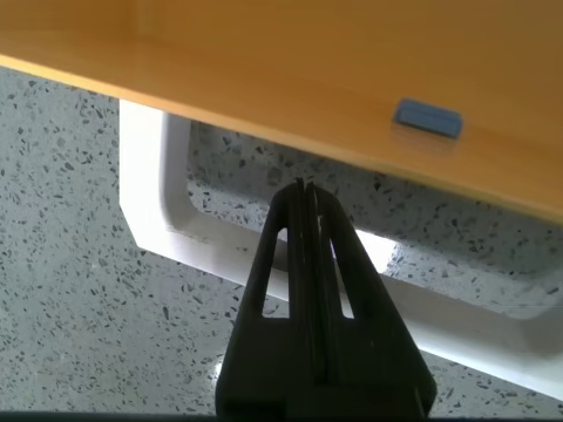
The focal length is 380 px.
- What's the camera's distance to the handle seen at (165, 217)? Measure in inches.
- Approx. 4.8 in.
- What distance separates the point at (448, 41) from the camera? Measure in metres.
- Approx. 0.112 m.
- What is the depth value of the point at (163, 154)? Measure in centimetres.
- Approx. 11.2 cm.
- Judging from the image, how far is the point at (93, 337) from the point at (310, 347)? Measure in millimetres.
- Approx. 176 mm.
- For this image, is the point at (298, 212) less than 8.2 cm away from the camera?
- No.
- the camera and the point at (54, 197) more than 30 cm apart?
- No.
